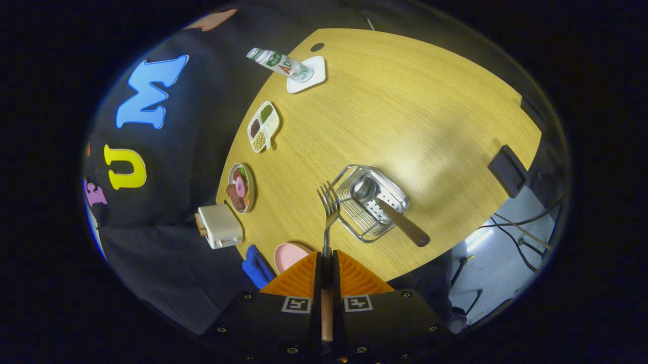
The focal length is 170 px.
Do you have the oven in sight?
no

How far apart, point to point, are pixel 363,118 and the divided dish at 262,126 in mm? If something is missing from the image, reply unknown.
around 353 mm

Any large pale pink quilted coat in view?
no

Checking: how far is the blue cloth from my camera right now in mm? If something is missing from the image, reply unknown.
around 485 mm

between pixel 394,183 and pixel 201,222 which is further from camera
pixel 201,222

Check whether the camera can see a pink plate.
yes

